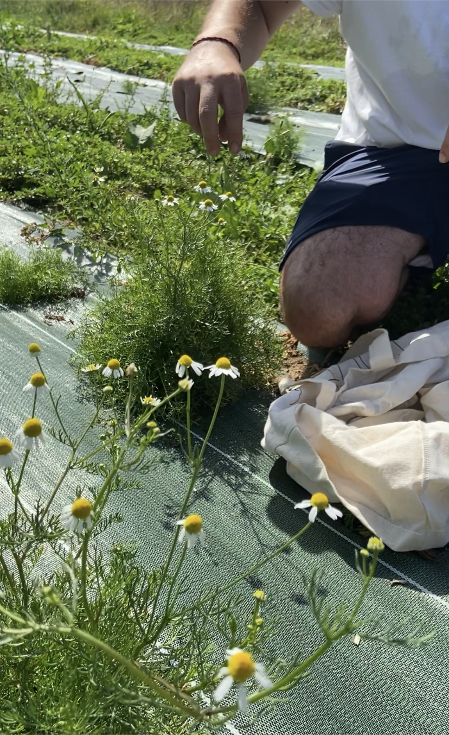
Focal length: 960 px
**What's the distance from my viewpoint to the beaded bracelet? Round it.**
1.4 m

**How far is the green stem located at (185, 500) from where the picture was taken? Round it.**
0.9 m

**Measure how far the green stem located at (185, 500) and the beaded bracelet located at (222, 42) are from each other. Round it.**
0.8 m

